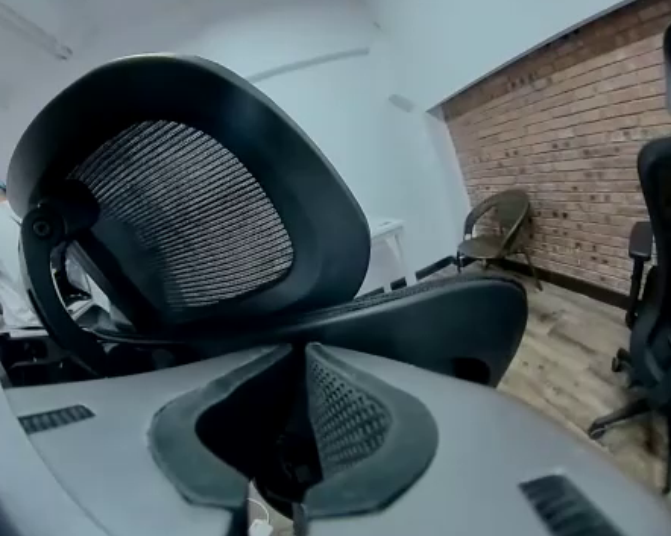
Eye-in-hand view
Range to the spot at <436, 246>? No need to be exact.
Around 2.1m.
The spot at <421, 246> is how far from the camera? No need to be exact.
Around 2.1m.
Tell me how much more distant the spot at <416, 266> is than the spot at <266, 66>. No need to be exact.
Around 0.8m.
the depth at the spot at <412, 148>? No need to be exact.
Around 1.8m.
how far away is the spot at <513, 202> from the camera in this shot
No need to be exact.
Around 1.4m.
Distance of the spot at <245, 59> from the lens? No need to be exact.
Around 1.3m.
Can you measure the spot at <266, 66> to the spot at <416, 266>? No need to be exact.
Around 2.2m.
